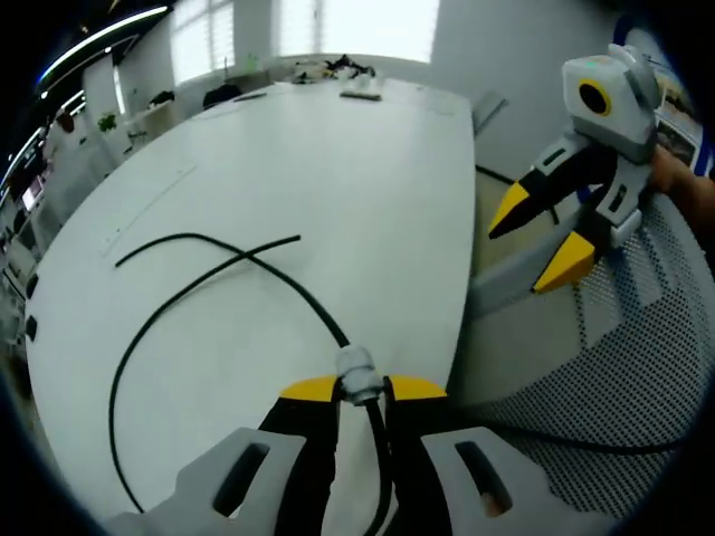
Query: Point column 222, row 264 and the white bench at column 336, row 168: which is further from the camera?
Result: white bench at column 336, row 168
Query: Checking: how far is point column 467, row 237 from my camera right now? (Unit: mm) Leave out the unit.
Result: 308
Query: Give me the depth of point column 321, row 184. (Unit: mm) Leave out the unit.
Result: 355
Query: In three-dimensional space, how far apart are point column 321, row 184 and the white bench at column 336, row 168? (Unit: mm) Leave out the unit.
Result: 62
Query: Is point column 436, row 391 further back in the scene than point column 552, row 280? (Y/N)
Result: N
